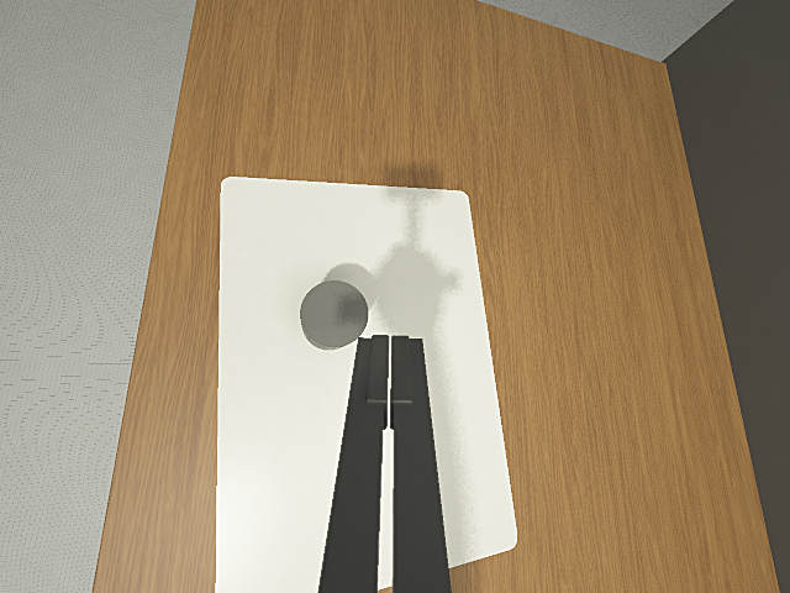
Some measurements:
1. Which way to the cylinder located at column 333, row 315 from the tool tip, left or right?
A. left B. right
A
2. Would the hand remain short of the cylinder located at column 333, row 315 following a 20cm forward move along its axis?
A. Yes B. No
B
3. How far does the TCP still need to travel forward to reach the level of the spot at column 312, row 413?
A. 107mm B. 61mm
A
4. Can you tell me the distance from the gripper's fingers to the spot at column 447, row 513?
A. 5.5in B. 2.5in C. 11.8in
C
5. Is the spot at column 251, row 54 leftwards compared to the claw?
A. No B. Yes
B
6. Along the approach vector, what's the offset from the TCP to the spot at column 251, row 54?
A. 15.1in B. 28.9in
A
